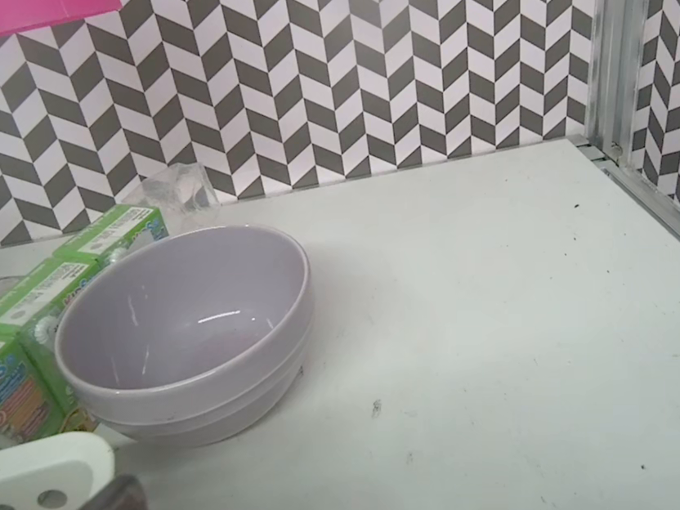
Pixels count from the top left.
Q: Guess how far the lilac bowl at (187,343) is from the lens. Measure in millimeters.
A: 327 mm
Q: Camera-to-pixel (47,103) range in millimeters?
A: 462 mm
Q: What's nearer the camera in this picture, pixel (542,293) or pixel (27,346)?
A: Pixel (27,346)
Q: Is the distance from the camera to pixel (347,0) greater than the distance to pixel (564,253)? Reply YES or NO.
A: YES
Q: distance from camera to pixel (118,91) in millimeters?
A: 462 mm
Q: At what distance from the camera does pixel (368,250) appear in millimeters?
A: 408 mm
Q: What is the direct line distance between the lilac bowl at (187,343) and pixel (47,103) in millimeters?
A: 264 mm
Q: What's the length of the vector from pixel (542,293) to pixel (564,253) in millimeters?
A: 45 mm
